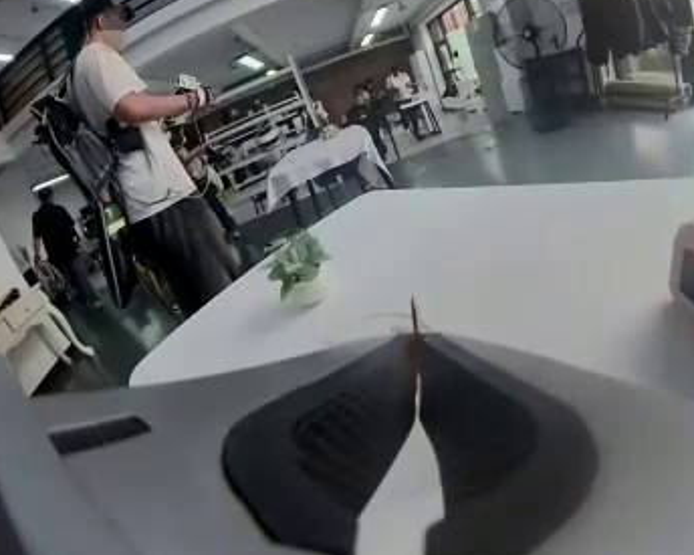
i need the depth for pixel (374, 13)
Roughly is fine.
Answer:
about 412 cm
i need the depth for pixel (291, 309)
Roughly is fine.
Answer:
about 43 cm
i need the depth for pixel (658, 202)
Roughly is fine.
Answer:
about 24 cm
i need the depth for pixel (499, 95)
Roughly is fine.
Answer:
about 381 cm
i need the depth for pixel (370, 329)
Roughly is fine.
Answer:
about 34 cm
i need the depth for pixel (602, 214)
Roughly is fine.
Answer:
about 29 cm
